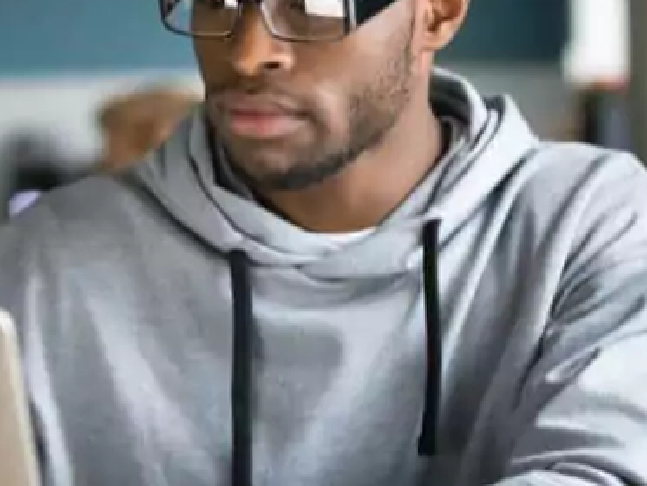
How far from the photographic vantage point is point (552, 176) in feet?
5.06

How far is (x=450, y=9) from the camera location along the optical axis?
1.58 metres

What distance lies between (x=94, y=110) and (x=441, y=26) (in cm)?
312

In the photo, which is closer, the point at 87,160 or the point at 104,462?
the point at 104,462

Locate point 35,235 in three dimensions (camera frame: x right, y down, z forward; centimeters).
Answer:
(-22, -1, 157)

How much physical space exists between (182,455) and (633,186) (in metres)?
0.39

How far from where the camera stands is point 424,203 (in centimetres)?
154

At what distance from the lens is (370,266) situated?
1.51 meters

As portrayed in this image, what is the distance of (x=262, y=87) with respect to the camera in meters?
1.45

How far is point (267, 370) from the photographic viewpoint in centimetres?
151

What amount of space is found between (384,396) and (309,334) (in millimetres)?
72

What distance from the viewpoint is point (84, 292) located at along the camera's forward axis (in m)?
1.54

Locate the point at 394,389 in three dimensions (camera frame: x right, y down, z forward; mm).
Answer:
(52, 107, 1496)

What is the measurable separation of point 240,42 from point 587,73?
3.25 metres

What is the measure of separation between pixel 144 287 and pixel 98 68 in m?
3.23

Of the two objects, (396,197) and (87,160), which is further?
(87,160)

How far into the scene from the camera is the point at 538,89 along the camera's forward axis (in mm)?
4705

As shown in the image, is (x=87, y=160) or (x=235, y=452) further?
(x=87, y=160)

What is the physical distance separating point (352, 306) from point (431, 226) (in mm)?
82

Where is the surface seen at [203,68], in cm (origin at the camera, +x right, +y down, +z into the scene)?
(-9, -13, 148)

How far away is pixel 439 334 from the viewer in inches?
59.0
